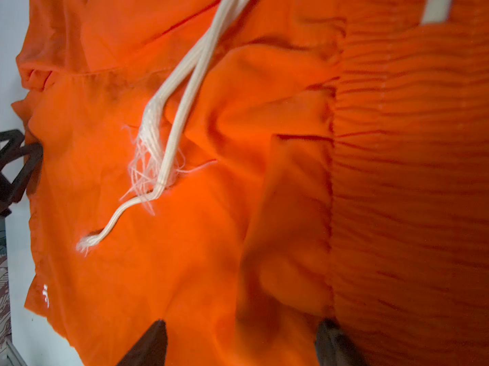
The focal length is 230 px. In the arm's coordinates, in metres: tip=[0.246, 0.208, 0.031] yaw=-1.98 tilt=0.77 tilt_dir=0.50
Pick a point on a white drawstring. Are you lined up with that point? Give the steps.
White drawstring: at (149, 171)
Going straight down, the gripper lands at: (265, 312)
Error right in the image ≈ -0.084 m
Error up in the image ≈ 0.067 m
Image right, in the arm's axes = (cos(yaw), sin(yaw)) = (cos(-1.98), sin(-1.98)) = (-0.398, -0.917)
Image up, in the arm's axes = (-sin(yaw), cos(yaw)) = (0.917, -0.398)
Move = error right * image right + error up * image up = -0.084 * (-0.398, -0.917) + 0.067 * (0.917, -0.398) = (0.095, 0.050) m
New position = tip + move = (0.246, 0.208) + (0.095, 0.050) = (0.341, 0.258) m
Distance to move = sqrt(0.095^2 + 0.050^2) = 0.107 m
Lined up (within 0.02 m)? 0.107 >= 0.02, so no
